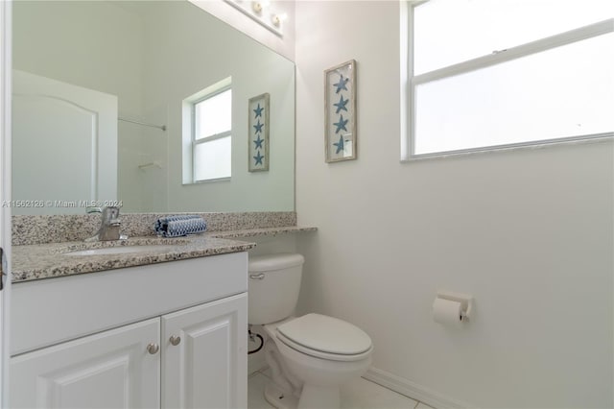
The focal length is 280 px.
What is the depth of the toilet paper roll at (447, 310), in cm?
130.4
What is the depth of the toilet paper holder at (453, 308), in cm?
133.7
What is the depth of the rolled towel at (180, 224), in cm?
131.8
